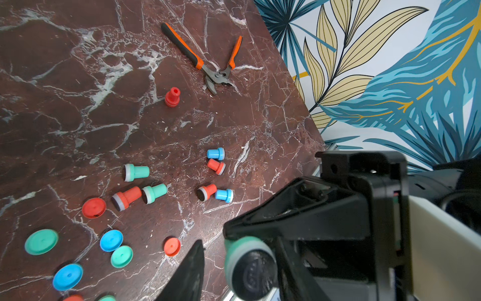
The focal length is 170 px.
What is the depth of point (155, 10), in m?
0.38
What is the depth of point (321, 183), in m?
0.12
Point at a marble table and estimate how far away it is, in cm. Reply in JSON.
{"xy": [78, 77], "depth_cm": 27.1}
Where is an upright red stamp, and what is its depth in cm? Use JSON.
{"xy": [172, 96], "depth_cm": 32.1}
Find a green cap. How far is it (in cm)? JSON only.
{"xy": [122, 256], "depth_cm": 24.9}
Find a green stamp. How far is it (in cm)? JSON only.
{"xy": [249, 268], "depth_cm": 8.2}
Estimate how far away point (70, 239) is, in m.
0.23
